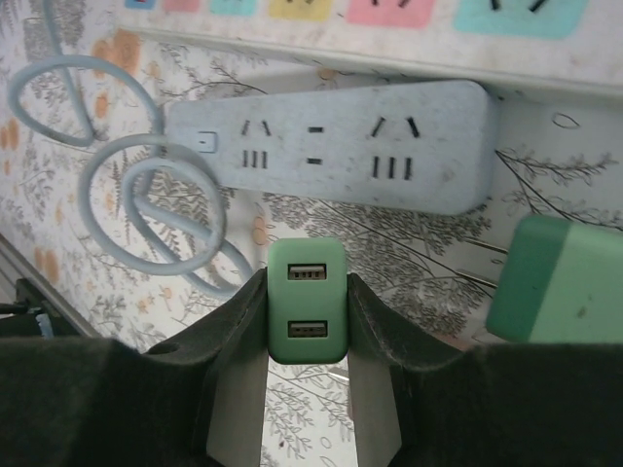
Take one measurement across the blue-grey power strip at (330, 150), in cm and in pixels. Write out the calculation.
True size ≈ 4.3 cm
Opposite edges: (330, 90), (330, 199)
Size in pixels = 199 - 90 = 109 px
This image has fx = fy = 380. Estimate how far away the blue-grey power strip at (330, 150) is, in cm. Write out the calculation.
Distance = focal length * true size / size in pixels = 380 * 4.3 / 109 = 15.0 cm
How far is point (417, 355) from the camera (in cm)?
7.1
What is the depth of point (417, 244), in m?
0.164
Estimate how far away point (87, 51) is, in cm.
33.3
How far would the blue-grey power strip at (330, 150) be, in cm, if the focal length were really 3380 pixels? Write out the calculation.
Distance = focal length * true size / size in pixels = 3380 * 4.3 / 109 = 133.3 cm
